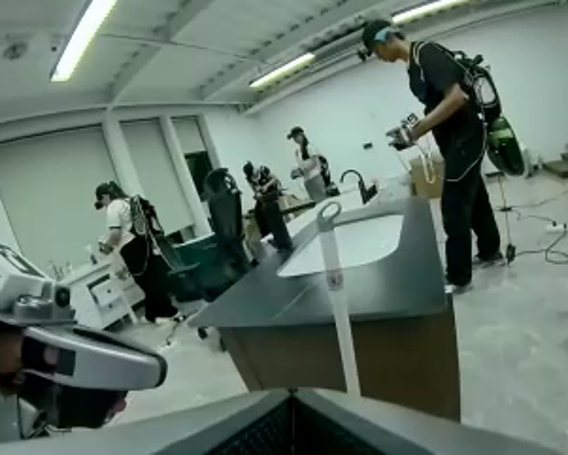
Please determine whether the broom handle @ [338, 295] is closer to the camera than the counter @ [397, 274].
yes
Which has more distance from the camera: the surface at [529, 435] or the person @ [450, 151]?
the person @ [450, 151]
Measure how much further back the surface at [427, 23] is relative to the surface at [142, 72].
approximately 659 mm
I'd like the distance from the camera to the surface at [204, 446].
approximately 66 mm
